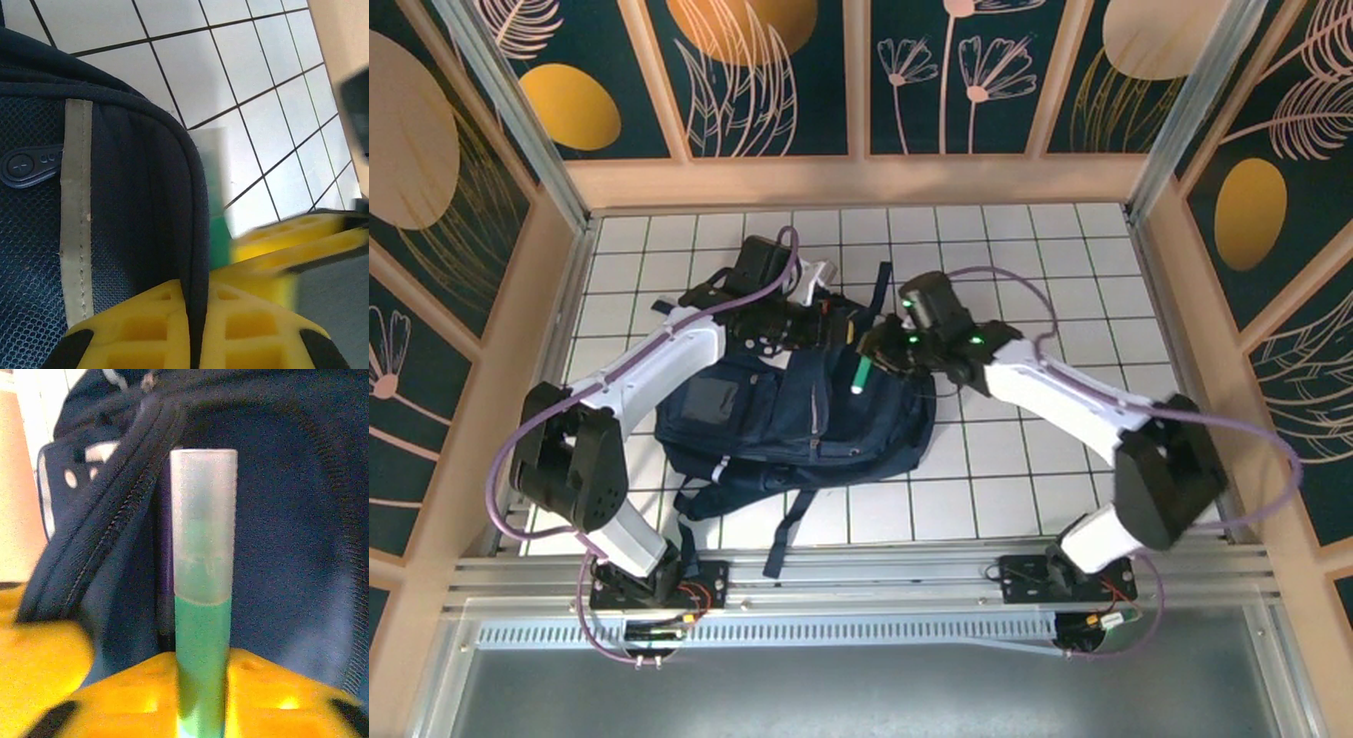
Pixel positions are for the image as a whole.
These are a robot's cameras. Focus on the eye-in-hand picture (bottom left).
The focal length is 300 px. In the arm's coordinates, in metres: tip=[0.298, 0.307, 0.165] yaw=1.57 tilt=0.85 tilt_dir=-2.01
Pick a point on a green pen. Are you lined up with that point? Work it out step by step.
Green pen: pixel (201, 630)
Spot straight below the gripper: (201, 668)
Gap right in the picture ≈ 0.006 m
Gap up in the picture ≈ 0.015 m
Picture right, in the arm's axes = (cos(yaw), sin(yaw)) = (cos(1.57), sin(1.57)) = (0.001, 1.000)
Picture up, in the arm's axes = (-sin(yaw), cos(yaw)) = (-1.000, 0.001)
Move = gap right × picture right + gap up × picture up = 0.006 × (0.001, 1.000) + 0.015 × (-1.000, 0.001) = (-0.015, 0.006) m
Target = tip + move = (0.298, 0.307) + (-0.015, 0.006) = (0.283, 0.313) m
Distance to move = √((-0.015)² + 0.006²) = 0.016 m
Lined up (within 0.02 m)? 0.016 < 0.02, so yes
